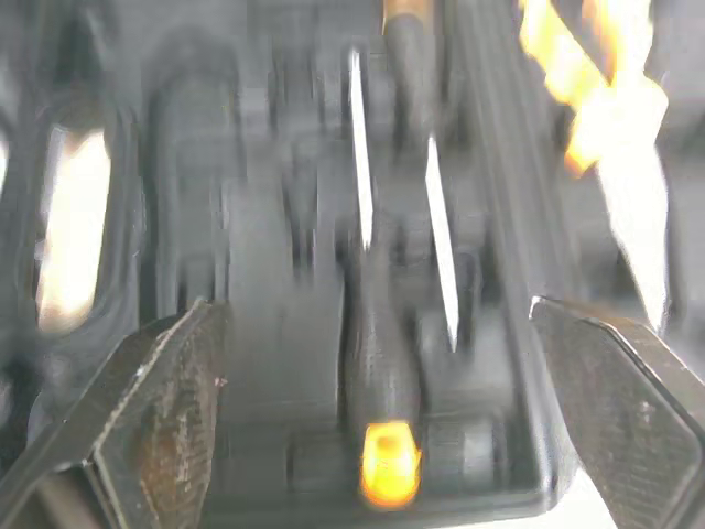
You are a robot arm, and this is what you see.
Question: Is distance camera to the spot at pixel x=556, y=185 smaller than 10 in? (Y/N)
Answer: Y.

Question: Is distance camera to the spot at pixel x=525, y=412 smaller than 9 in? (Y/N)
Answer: Y.

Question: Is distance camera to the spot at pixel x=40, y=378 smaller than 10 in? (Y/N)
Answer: Y.

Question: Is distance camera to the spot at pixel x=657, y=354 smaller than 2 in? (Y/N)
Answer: N.

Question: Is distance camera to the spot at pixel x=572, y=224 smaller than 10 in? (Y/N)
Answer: Y.

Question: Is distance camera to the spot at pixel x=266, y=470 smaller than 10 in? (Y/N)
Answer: Y.

